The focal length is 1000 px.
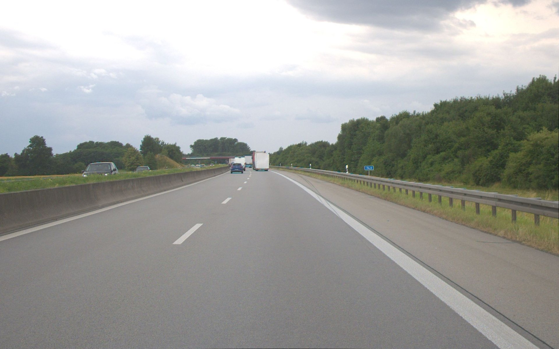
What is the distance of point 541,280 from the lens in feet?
42.2

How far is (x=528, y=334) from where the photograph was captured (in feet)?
28.8

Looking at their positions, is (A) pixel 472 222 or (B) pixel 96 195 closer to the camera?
(A) pixel 472 222

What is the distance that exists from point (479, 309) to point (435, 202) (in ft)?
75.3

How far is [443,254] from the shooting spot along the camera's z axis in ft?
53.4

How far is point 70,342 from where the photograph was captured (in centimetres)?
864

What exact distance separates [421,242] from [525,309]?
27.2 feet

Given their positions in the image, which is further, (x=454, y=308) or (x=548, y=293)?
(x=548, y=293)

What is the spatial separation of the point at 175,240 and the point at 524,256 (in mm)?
6815

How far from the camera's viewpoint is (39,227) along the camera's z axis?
22955 mm

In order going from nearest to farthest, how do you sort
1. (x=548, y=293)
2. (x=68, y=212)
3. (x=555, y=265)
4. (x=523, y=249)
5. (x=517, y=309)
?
(x=517, y=309)
(x=548, y=293)
(x=555, y=265)
(x=523, y=249)
(x=68, y=212)

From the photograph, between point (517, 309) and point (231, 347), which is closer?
point (231, 347)

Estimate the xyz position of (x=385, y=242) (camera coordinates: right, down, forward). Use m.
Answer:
(2.04, 1.35, 18.86)

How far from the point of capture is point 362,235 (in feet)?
67.5

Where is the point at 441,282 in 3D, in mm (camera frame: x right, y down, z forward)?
(2066, 1404, 12585)

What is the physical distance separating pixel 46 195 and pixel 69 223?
123 centimetres

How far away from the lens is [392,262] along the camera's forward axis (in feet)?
49.8

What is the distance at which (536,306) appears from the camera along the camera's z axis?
10468 mm

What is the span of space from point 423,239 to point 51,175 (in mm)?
15758

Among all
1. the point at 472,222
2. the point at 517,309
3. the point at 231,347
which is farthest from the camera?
the point at 472,222

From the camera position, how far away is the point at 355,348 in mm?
8238

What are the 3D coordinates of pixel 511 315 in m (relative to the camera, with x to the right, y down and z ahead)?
(2.33, 1.43, 9.95)

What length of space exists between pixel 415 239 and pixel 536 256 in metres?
3.70
